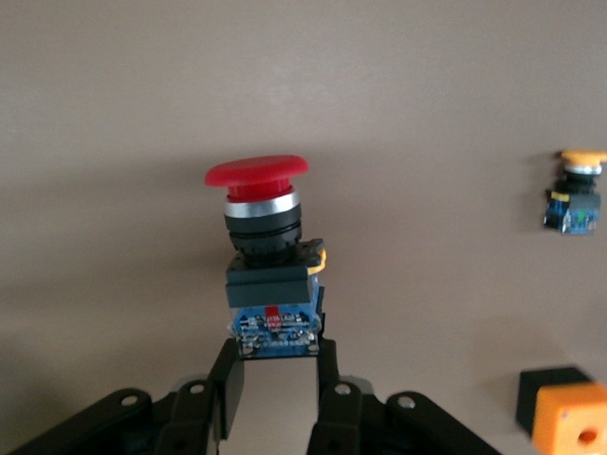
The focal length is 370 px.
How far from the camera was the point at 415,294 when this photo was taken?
0.40 meters

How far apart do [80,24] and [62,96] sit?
6.2 centimetres

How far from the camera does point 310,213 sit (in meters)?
0.36

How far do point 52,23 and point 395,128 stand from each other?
0.31 meters

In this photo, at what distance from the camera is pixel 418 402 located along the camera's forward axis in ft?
0.35

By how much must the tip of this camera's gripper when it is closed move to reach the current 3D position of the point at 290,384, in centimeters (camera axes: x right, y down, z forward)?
(-0.7, 11.7, 25.3)

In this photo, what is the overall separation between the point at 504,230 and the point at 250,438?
14.65 inches

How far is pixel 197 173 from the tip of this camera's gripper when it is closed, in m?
0.23

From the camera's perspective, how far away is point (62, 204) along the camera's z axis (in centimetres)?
34.6

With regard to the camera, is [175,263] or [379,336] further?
[379,336]

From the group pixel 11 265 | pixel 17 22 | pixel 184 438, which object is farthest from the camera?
pixel 11 265

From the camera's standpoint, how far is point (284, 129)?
1.119 ft

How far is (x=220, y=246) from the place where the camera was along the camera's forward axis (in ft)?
1.21

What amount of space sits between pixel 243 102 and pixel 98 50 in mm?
130

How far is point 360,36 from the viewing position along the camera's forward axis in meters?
0.32

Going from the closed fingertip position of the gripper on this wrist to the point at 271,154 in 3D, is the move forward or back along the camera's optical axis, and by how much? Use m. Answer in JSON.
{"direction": "forward", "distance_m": 0.183}

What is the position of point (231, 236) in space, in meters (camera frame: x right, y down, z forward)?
(-0.031, 0.003, 0.152)

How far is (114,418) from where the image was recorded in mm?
102

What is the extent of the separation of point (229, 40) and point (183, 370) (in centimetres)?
33.8

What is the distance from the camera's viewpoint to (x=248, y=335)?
152 millimetres

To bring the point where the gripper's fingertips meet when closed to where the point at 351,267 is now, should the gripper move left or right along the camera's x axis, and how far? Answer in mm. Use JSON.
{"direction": "right", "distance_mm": 58}

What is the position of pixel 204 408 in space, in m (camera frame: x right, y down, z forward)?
(-0.030, 0.054, 0.109)

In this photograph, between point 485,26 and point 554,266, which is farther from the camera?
point 554,266

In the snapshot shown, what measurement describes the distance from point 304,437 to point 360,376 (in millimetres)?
105

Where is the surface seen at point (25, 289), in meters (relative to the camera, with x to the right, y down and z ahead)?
(-0.283, 0.061, 0.366)

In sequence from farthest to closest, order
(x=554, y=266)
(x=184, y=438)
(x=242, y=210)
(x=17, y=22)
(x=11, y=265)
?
(x=554, y=266) → (x=11, y=265) → (x=17, y=22) → (x=242, y=210) → (x=184, y=438)

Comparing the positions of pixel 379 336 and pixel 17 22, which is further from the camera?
pixel 379 336
